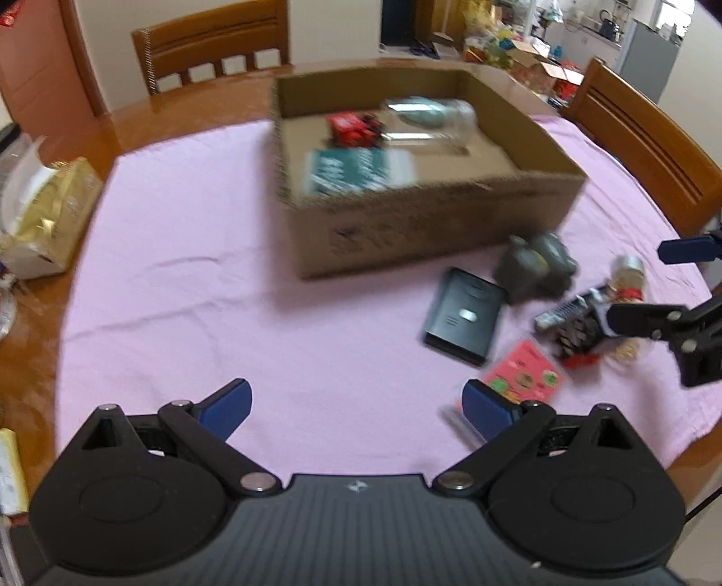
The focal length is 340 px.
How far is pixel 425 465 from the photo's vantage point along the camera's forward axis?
183 mm

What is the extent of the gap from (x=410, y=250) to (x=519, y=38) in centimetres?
388.3

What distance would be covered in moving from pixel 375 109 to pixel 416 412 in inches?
14.07

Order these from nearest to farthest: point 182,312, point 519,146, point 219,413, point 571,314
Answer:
point 219,413
point 571,314
point 182,312
point 519,146

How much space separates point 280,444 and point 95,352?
0.17m

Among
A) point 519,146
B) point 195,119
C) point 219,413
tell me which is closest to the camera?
point 219,413

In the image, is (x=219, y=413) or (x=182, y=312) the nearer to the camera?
(x=219, y=413)

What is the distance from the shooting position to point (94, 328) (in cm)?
21.8

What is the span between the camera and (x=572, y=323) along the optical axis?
199 millimetres

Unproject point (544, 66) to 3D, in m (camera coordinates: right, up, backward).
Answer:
(1.655, 2.080, -2.059)

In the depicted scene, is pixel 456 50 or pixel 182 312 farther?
pixel 456 50

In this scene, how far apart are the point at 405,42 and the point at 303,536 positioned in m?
4.03

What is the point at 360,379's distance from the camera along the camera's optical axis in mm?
211

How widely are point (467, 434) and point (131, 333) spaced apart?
0.827 ft

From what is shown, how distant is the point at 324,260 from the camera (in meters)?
0.23

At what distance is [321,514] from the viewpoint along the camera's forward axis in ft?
0.16

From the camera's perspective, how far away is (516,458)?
0.07 metres

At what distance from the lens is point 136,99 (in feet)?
4.76

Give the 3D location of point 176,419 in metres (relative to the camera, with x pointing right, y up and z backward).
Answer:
(-0.052, -0.034, -0.084)

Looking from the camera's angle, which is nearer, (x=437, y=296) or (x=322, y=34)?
(x=437, y=296)

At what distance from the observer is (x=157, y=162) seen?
331mm

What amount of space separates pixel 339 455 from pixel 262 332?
97mm

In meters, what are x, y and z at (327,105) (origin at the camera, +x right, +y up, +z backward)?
(-0.035, 0.239, -0.355)
